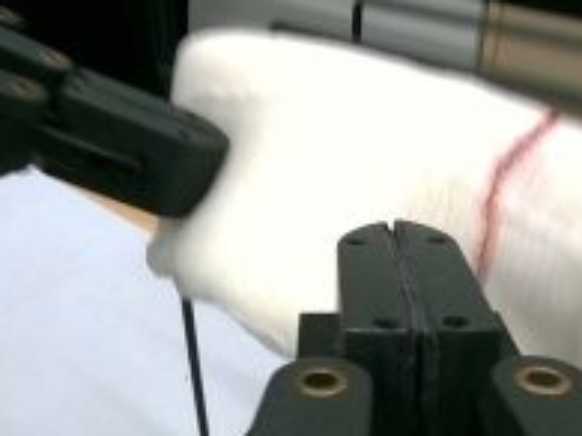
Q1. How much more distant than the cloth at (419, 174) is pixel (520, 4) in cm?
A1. 85 centimetres.

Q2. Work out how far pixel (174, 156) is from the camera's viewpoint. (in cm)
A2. 16 centimetres.

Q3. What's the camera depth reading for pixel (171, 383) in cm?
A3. 44 centimetres.

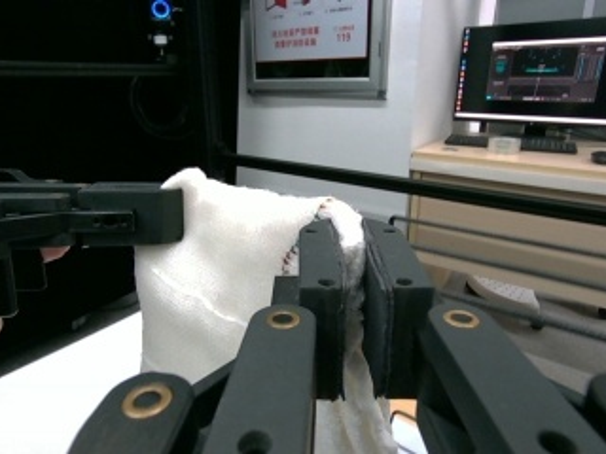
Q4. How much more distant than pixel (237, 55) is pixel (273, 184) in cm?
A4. 27 centimetres.

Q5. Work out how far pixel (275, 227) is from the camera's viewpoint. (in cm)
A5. 14 centimetres.

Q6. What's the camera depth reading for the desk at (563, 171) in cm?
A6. 117 centimetres.

